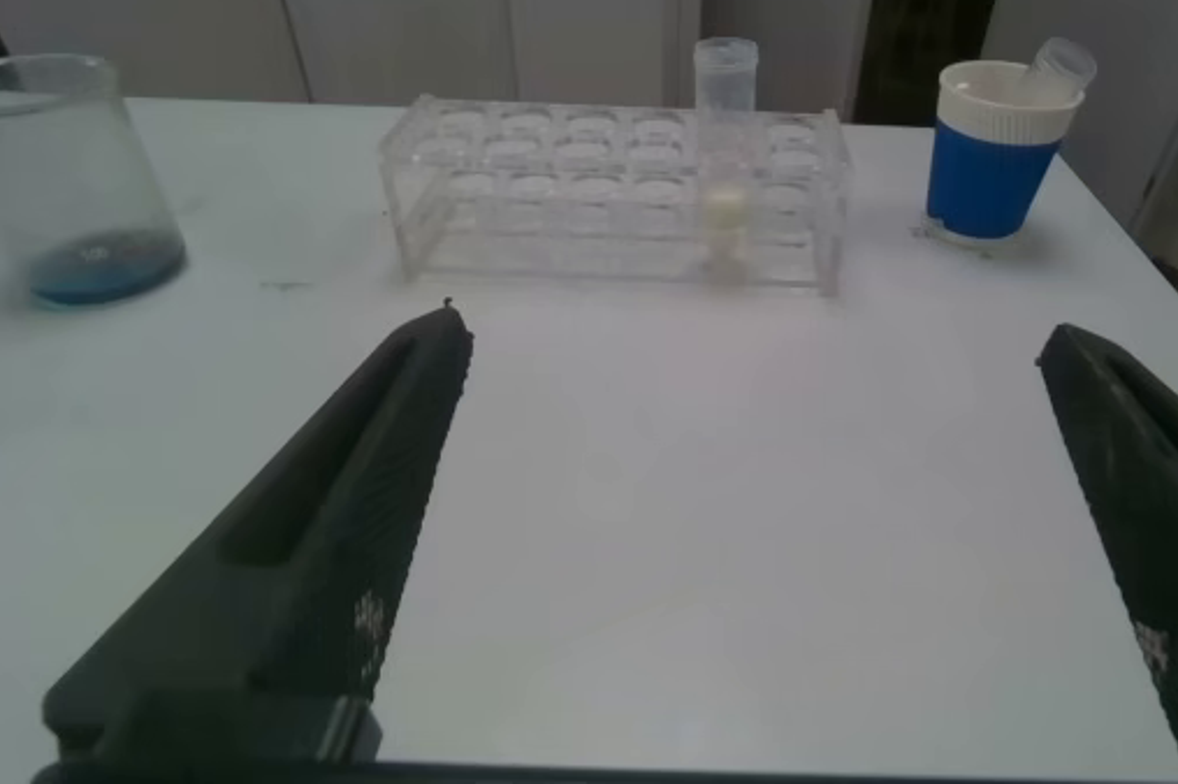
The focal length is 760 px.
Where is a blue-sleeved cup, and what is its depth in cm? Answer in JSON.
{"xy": [1000, 135], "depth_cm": 40.5}
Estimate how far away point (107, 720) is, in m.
0.063
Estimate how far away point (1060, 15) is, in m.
1.381
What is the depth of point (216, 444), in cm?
31.5
